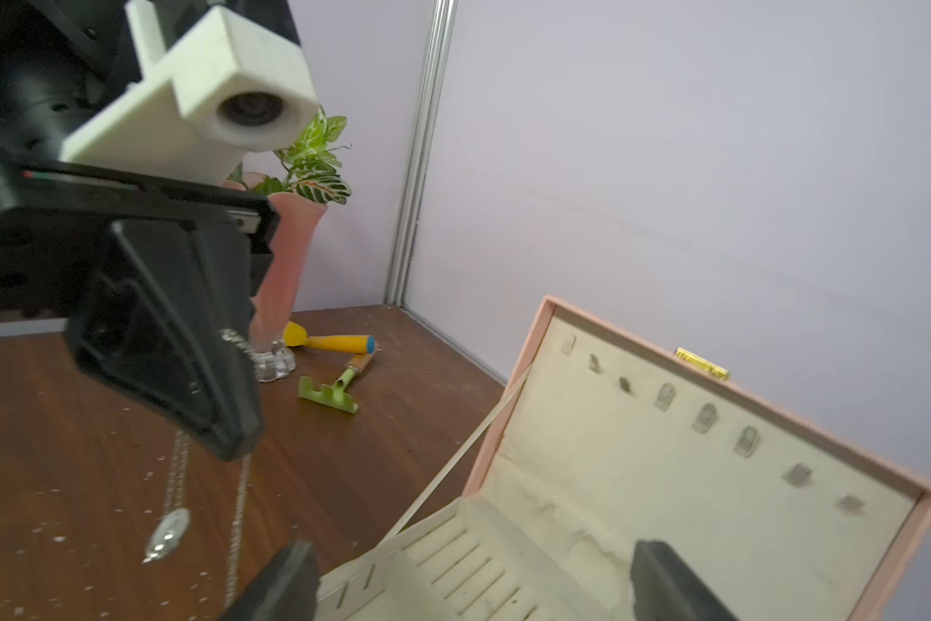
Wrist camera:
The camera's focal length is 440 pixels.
The left-right offset of the open jewelry box at column 696, row 487 with respect to the end effector is 153mm right.
The open jewelry box at column 696, row 487 sits 278mm from the camera.
